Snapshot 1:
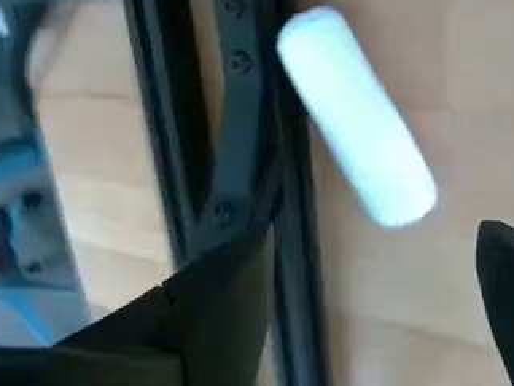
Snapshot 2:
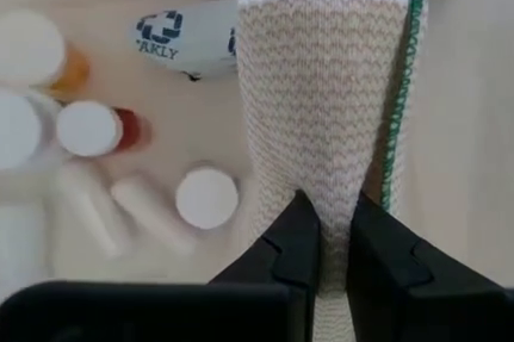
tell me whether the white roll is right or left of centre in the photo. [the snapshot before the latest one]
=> Right
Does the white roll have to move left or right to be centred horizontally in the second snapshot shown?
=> Right
